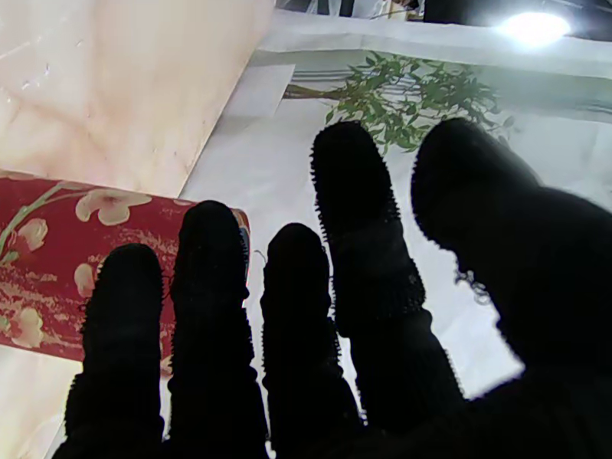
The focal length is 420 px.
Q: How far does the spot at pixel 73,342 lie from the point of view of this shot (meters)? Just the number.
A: 0.209
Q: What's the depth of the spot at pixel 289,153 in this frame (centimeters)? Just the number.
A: 68.5
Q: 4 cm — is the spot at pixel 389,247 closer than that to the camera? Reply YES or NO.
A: NO
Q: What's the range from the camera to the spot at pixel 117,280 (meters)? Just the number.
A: 0.110
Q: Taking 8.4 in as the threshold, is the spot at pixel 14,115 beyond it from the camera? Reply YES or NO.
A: YES
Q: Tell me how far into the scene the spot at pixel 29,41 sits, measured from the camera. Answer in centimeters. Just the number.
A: 29.2
